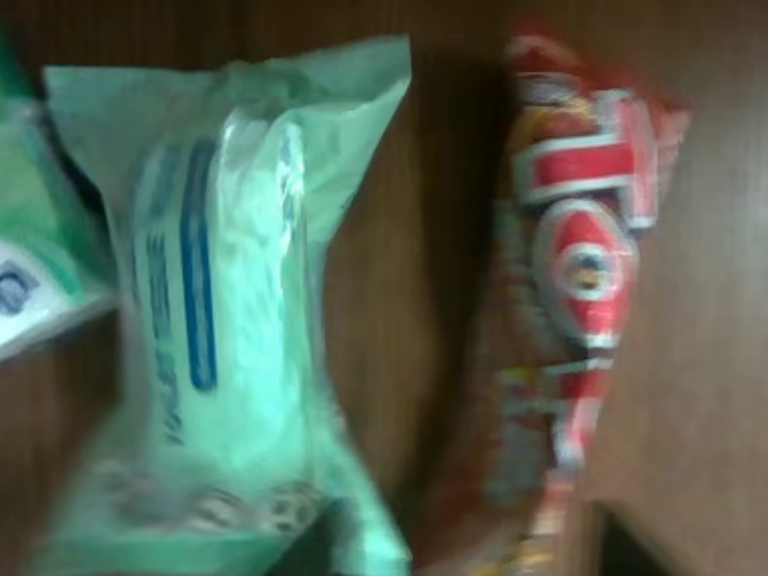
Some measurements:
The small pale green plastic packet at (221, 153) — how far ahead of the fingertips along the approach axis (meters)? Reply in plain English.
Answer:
The remaining forward travel before the fingers are even with the small pale green plastic packet at (221, 153) is 0.049 m.
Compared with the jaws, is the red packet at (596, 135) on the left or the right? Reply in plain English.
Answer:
In this image, the red packet at (596, 135) sits on the gripper's right.
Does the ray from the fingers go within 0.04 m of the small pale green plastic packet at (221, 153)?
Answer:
no
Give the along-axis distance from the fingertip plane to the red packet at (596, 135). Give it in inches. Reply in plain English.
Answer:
Looking down the gripper's axis, the fingertips are behind the red packet at (596, 135) by 2.6 in.
